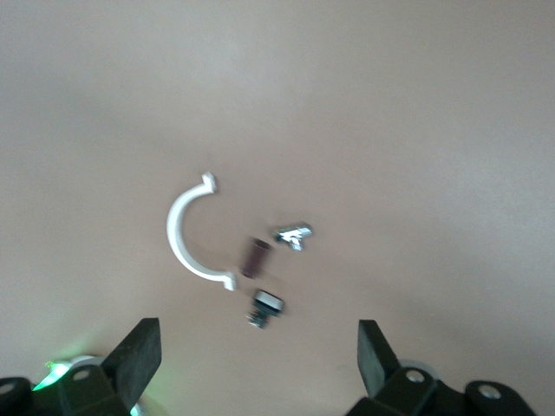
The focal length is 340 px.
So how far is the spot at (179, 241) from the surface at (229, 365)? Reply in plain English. roughly 0.25 m
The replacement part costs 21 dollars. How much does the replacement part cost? The replacement part costs 21 dollars.
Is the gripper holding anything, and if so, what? No, it is holding nothing.
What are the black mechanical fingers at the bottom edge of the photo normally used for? They are normally used for grasping and moving objects.
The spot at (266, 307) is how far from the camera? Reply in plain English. Roughly 0.56 m.
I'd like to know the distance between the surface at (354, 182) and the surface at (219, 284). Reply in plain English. The distance is about 0.29 m.
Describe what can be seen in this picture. A white curved piece, a dark brown piece, a shiny silver piece and a black-and-silver piece lie on a plain pale surface, with black gripper fingers at the bottom edge.
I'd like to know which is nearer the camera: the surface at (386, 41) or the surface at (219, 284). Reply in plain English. The surface at (386, 41) is nearer the lens.
